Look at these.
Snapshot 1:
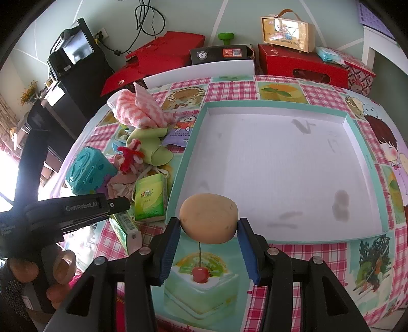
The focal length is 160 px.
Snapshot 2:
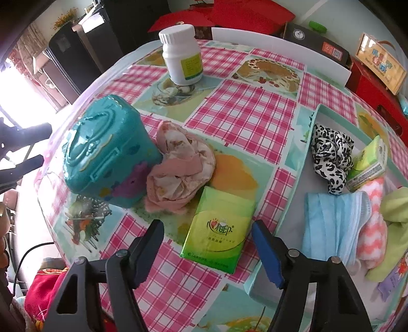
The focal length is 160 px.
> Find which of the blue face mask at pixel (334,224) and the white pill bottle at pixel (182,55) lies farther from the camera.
The white pill bottle.
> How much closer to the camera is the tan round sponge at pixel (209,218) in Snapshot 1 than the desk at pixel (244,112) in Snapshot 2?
7.0 centimetres.
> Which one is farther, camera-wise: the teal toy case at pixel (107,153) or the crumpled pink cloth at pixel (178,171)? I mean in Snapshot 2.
The crumpled pink cloth.
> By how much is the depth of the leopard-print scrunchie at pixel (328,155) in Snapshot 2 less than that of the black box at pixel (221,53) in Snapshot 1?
24.6 centimetres.
